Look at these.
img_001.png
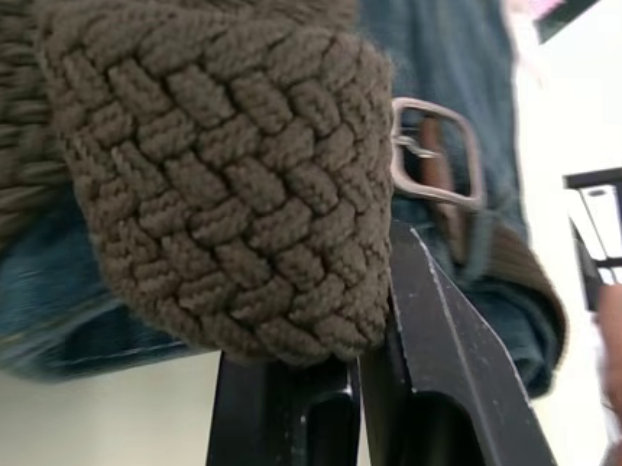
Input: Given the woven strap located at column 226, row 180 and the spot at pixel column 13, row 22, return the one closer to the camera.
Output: The woven strap located at column 226, row 180.
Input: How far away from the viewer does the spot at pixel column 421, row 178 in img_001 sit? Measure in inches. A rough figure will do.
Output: 9in.
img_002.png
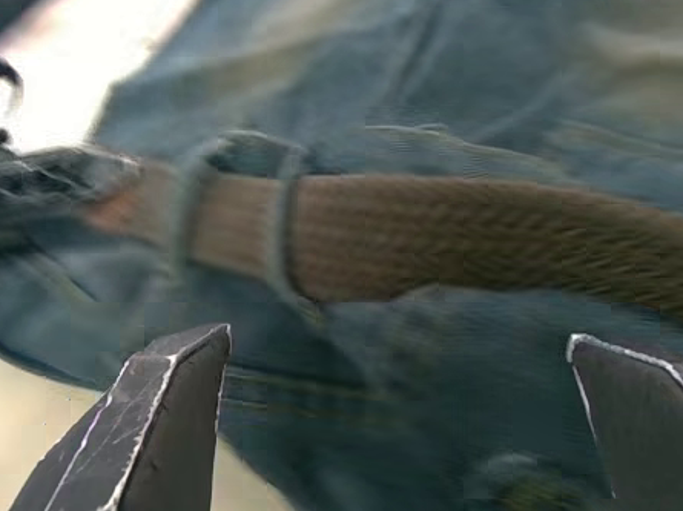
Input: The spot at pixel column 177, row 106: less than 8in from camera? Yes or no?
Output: No.
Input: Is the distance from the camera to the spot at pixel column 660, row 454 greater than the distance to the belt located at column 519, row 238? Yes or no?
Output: No.
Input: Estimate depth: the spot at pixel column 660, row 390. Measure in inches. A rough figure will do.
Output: 3in.
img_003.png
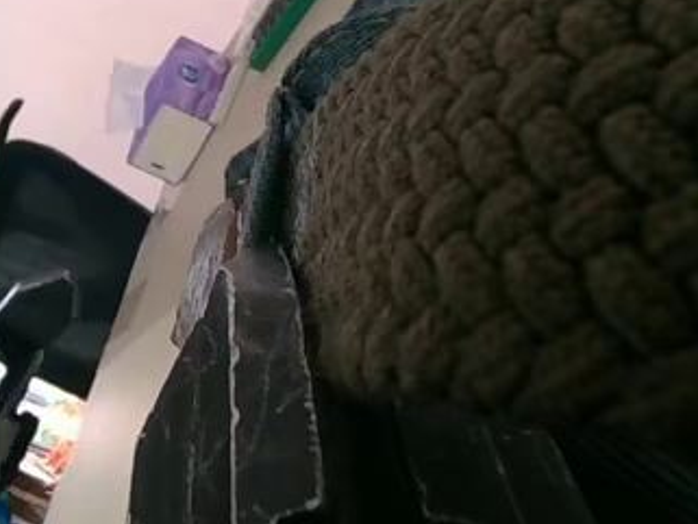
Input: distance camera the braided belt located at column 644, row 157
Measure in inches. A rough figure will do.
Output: 2in.
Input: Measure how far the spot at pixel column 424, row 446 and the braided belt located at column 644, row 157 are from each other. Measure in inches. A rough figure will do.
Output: 1in.
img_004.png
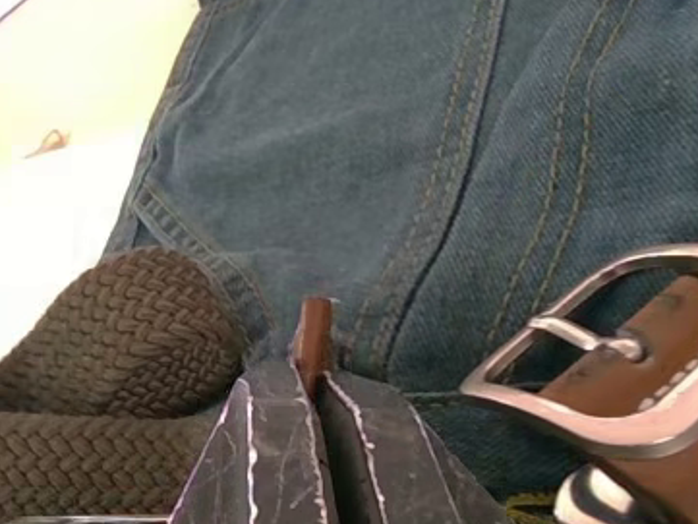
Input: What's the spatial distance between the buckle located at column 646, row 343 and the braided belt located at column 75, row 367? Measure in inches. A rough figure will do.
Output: 5in.
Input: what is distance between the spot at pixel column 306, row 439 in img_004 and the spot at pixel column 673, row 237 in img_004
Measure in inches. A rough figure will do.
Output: 4in.
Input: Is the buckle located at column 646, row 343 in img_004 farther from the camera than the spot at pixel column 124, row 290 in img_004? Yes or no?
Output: No.
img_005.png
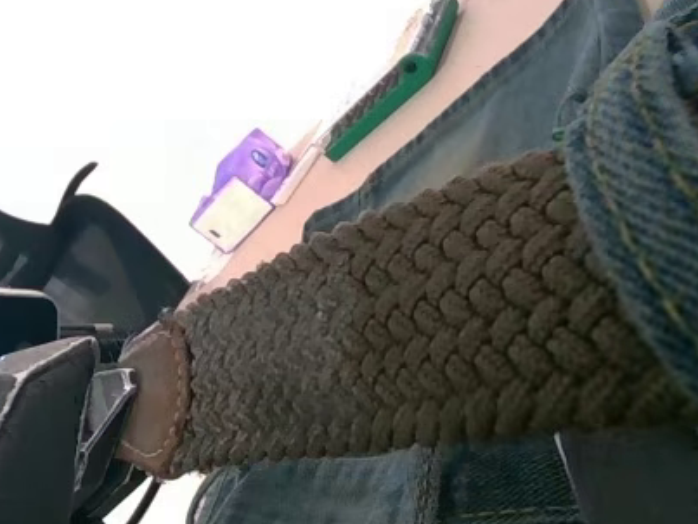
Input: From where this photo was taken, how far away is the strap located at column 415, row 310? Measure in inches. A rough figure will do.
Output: 3in.
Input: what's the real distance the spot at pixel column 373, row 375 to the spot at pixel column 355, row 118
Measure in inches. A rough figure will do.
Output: 22in.
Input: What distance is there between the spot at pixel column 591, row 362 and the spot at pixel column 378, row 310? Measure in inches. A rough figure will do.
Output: 1in.
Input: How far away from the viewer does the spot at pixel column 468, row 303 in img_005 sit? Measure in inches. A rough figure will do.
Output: 3in.
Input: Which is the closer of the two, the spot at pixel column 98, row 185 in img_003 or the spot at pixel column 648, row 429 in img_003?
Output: The spot at pixel column 648, row 429 in img_003.
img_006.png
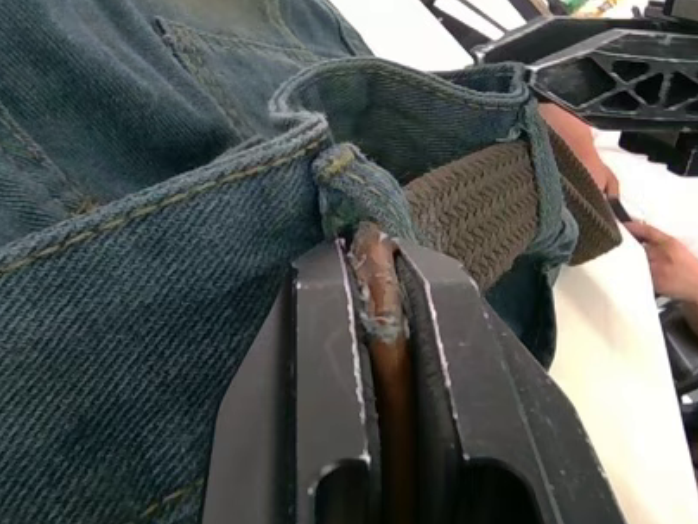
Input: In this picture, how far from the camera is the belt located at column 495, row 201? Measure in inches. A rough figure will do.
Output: 6in.
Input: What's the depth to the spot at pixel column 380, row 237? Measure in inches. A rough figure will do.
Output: 4in.
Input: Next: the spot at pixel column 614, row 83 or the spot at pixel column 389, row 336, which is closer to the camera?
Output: The spot at pixel column 389, row 336.
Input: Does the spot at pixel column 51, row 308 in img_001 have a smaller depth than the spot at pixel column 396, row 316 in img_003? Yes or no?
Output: No.
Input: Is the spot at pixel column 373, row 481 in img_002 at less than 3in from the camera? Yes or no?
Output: No.
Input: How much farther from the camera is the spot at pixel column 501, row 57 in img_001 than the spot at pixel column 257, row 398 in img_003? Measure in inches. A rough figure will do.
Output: 15in.
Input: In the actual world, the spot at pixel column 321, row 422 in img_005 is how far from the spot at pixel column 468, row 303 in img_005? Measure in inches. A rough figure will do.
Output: 1in.
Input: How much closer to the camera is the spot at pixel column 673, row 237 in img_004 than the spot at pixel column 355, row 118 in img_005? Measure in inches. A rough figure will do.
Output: 19in.
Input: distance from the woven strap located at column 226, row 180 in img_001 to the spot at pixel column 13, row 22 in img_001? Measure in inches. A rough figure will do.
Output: 2in.
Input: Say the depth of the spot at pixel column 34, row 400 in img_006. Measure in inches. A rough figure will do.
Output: 3in.
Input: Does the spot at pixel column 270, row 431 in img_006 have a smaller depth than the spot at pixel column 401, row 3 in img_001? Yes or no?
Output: Yes.
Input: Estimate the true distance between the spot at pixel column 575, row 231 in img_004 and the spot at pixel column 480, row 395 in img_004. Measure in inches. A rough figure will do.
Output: 2in.
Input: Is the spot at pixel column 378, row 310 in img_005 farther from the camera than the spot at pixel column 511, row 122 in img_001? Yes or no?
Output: No.
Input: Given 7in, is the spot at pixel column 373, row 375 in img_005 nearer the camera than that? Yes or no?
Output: Yes.
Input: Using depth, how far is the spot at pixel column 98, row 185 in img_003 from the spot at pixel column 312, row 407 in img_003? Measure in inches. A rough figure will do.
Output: 43in.
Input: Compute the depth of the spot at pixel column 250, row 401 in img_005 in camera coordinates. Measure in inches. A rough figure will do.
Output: 4in.
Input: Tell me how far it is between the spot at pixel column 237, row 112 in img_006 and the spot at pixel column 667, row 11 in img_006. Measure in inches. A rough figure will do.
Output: 6in.
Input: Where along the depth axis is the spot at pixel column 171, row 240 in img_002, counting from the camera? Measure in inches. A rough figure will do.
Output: 8in.
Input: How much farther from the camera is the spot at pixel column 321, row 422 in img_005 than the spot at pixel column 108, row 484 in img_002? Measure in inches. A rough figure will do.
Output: 1in.
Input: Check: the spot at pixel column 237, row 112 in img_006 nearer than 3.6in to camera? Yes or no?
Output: No.
